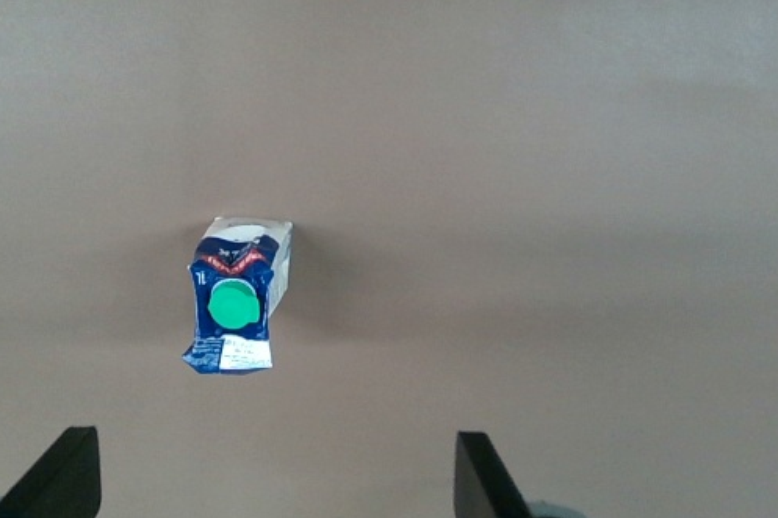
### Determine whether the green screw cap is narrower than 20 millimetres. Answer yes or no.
no

